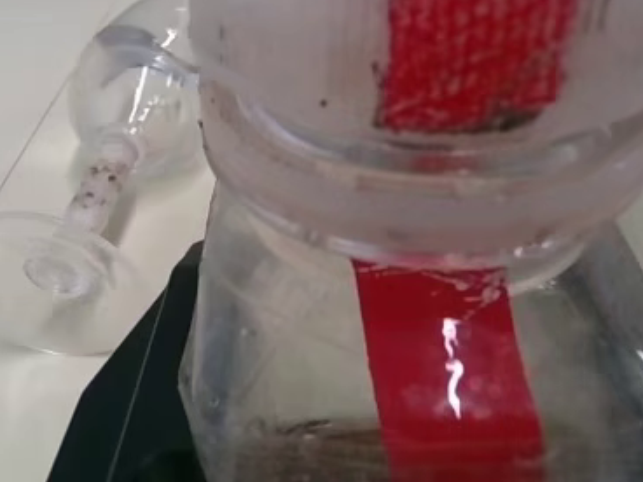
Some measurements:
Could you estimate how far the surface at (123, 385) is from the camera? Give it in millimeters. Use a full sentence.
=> In camera coordinates, the surface at (123, 385) has a depth of 69 millimeters.
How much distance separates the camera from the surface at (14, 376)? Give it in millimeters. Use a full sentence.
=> In camera coordinates, the surface at (14, 376) has a depth of 257 millimeters.
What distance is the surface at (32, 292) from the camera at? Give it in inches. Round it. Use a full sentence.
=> The surface at (32, 292) appears at a camera distance of 11 inches.
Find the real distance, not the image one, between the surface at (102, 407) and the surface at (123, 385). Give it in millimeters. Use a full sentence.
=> The distance of the surface at (102, 407) from the surface at (123, 385) is about 3 millimeters.
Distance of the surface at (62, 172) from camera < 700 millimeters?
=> Yes.
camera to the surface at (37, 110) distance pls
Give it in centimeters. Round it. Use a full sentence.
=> Along the camera's viewing axis, the surface at (37, 110) is 39 centimeters out.
